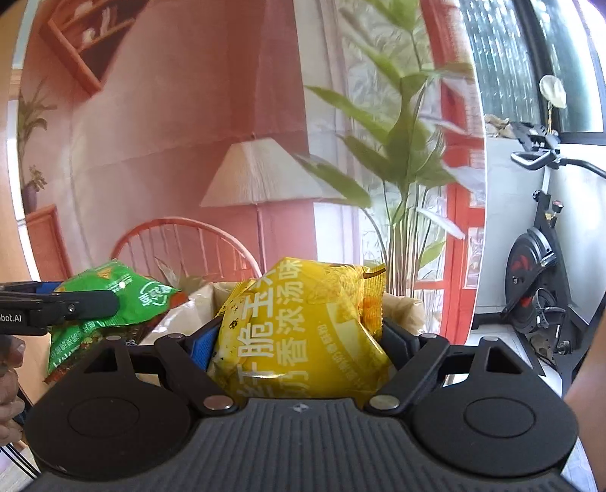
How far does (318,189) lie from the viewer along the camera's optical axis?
51.9 cm

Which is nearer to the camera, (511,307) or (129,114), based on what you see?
(129,114)

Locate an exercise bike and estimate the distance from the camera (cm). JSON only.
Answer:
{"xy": [537, 257], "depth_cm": 87.0}

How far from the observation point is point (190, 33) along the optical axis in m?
0.41

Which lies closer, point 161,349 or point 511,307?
point 161,349

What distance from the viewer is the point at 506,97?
117.0 centimetres

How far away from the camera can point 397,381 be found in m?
0.06

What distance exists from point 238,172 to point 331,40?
12.49 inches

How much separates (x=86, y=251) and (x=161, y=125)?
0.37 meters

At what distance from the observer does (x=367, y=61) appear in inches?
17.24

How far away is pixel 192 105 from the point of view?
0.47 metres

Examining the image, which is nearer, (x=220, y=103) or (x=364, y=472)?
(x=364, y=472)

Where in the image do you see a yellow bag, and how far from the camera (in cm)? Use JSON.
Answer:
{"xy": [303, 336], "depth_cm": 9.5}

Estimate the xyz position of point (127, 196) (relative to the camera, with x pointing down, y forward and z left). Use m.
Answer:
(-0.119, 0.519, 0.373)

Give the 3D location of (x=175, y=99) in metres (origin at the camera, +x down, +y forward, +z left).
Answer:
(-0.300, 0.460, 0.248)

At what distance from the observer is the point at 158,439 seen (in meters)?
0.04

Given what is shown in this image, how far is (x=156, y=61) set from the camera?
0.43 m

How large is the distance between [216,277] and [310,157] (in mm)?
309

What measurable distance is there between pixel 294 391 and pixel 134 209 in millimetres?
582
